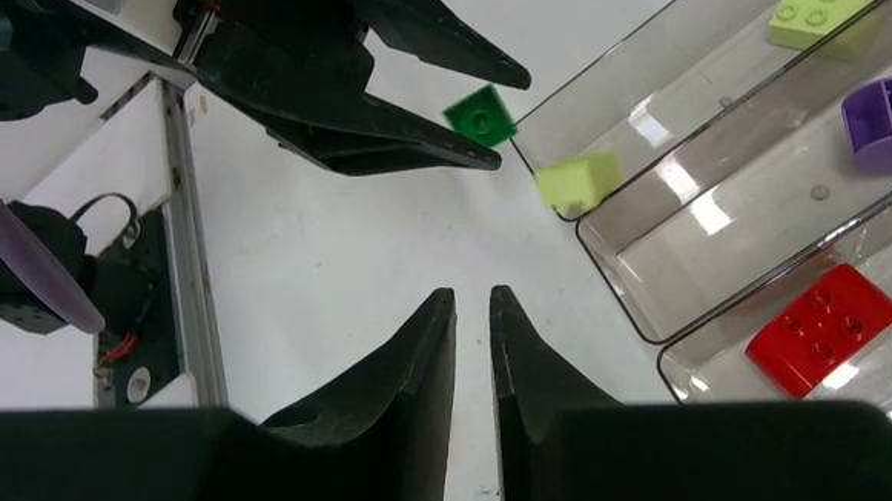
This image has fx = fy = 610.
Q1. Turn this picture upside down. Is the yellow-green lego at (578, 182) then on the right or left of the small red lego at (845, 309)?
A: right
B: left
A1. A

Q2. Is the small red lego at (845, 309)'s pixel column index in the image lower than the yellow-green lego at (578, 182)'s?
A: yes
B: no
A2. B

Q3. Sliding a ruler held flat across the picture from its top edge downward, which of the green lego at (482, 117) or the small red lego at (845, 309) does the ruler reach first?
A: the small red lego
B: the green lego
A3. B

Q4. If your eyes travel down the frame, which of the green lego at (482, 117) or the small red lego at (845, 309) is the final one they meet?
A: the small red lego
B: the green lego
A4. A

